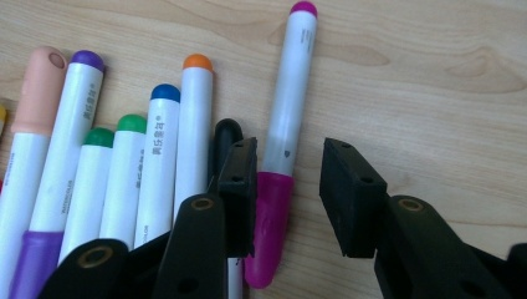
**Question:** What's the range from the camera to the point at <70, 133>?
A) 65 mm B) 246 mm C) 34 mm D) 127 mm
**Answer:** D

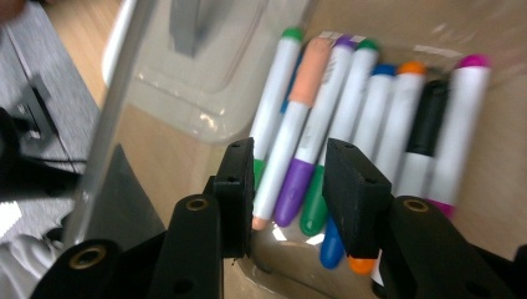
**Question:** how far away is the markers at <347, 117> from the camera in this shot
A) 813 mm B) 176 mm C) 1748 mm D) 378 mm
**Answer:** B

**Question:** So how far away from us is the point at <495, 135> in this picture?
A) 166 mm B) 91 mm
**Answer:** A

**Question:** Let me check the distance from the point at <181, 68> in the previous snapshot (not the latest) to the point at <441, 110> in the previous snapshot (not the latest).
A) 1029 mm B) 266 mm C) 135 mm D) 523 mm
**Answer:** C

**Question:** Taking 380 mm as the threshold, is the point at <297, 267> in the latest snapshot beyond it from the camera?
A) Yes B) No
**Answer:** B

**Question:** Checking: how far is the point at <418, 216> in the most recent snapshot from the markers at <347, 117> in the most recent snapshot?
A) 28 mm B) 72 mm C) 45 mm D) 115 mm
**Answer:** D

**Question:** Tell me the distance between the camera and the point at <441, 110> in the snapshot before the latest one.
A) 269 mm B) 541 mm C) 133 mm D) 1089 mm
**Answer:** C

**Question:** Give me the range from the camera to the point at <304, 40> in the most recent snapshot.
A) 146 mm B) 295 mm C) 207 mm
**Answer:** C

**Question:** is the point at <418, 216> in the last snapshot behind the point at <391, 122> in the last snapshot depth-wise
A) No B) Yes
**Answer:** A

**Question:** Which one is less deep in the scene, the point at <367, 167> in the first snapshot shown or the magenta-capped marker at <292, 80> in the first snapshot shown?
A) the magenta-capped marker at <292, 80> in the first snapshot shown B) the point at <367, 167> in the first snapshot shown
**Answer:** B

